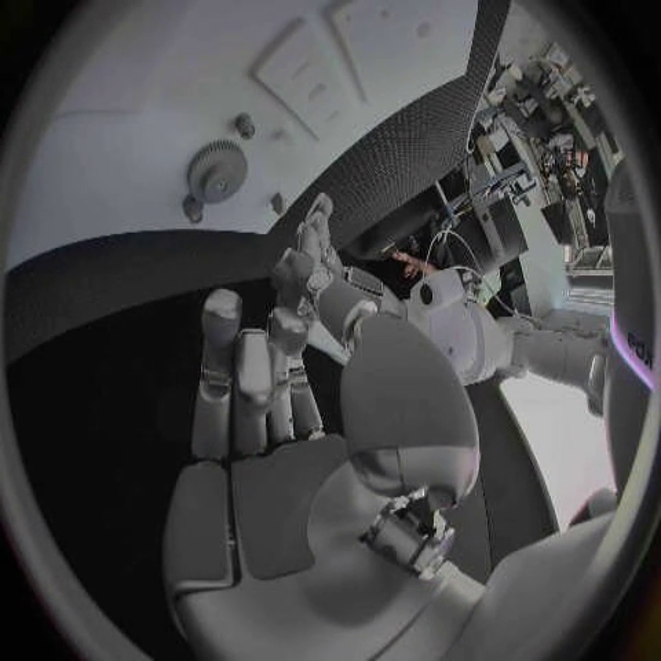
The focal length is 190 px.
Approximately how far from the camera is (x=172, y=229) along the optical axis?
0.164 m

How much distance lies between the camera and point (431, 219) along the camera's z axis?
1.244 metres

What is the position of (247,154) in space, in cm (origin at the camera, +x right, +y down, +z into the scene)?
(-8.0, -14.3, 14.9)

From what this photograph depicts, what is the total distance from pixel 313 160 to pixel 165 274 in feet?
0.849

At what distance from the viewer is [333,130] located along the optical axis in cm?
17.2

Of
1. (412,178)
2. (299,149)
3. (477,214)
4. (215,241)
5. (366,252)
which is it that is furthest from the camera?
(366,252)

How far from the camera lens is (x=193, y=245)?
0.218 m

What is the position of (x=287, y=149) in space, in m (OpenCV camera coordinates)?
(-0.043, -0.163, 0.170)

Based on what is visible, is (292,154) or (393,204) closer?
(292,154)

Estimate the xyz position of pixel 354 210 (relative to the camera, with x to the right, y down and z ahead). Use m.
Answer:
(0.077, -0.247, 0.438)

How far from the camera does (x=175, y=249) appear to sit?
0.646 ft

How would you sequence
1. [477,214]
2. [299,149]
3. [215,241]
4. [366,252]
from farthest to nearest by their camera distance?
[366,252], [477,214], [215,241], [299,149]

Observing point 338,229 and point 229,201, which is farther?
point 338,229

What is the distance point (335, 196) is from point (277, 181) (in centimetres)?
15.4

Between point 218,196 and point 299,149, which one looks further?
point 299,149

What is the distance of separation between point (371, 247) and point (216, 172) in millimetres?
1424

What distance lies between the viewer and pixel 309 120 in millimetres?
144

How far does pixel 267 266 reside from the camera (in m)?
0.474

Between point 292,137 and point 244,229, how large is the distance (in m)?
0.146

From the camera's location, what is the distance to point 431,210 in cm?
114.5

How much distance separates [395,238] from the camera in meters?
1.378

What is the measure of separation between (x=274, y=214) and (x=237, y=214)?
2.83 inches

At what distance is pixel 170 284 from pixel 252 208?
0.593 feet
